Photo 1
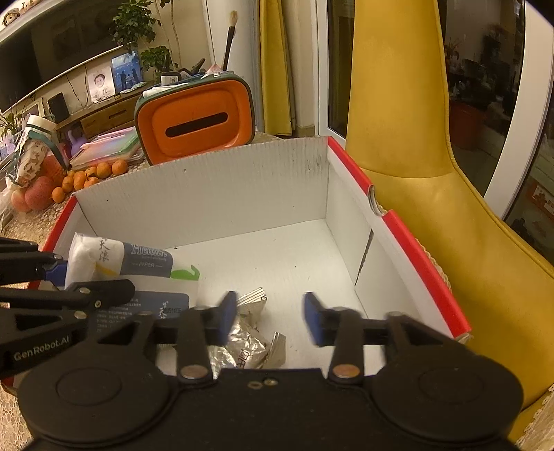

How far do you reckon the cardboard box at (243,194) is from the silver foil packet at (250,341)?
15.0cm
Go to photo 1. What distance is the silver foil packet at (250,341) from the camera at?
About 15.9cm.
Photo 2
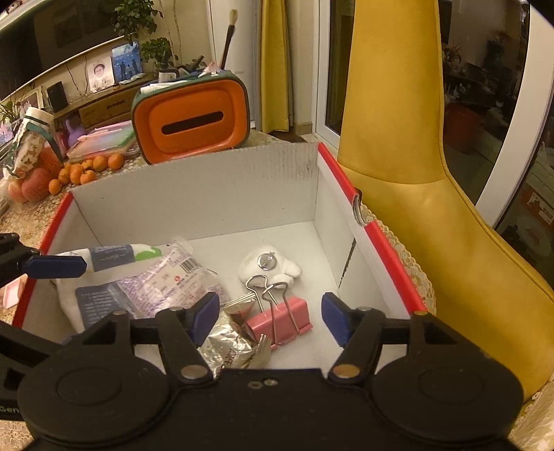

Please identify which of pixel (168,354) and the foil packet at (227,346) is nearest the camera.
The nearer one is pixel (168,354).
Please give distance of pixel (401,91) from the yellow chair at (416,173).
Around 11.9cm, point to point.
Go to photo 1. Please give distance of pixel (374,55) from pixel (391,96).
Around 6.3cm.
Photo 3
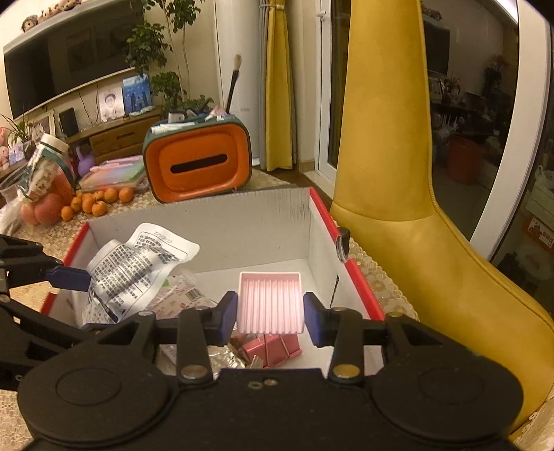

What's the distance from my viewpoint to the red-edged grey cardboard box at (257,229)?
The depth is 29.9cm.
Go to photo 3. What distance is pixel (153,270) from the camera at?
Somewhere near 16.5cm.
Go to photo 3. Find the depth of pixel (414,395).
It's roughly 4.4cm from the lens.
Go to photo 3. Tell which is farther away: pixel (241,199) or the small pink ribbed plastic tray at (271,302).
Pixel (241,199), by depth.
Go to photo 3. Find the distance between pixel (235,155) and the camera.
Approximately 43.0cm.
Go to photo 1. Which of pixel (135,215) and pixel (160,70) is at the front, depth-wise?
The closer one is pixel (135,215).
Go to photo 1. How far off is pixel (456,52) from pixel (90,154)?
That's roughly 335.9cm.
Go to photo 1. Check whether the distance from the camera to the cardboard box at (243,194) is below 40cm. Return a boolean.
true
